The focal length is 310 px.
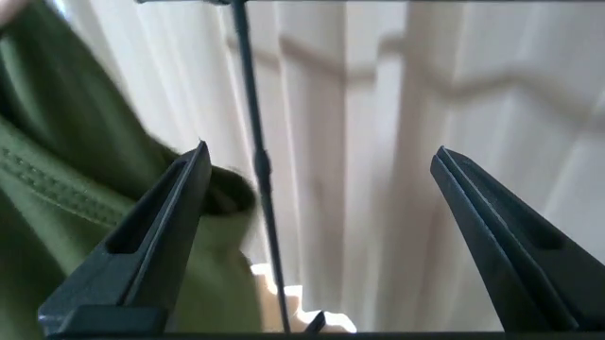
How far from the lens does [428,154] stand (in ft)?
1.694

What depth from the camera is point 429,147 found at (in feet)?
1.663

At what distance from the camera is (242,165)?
0.895m

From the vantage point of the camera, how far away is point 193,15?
64.3 centimetres

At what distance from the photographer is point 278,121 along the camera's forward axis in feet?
2.300

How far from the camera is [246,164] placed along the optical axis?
2.937 feet

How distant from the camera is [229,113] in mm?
786

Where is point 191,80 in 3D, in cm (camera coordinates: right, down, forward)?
(-26.1, -21.0, 72.7)

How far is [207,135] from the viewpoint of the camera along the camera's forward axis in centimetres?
82.3

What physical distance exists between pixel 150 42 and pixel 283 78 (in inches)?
15.99

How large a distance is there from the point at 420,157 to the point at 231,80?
0.467 meters

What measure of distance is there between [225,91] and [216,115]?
2.85 inches

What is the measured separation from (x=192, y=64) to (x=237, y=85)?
0.367 feet

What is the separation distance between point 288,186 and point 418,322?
483 mm

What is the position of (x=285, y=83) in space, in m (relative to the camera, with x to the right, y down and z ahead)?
(-0.034, -0.180, 0.648)

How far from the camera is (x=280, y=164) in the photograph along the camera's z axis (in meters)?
0.777

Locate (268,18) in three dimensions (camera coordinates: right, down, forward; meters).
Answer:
(-0.060, -0.281, 0.570)

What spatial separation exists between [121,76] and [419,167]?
2.857 feet

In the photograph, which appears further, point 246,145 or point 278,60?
point 246,145
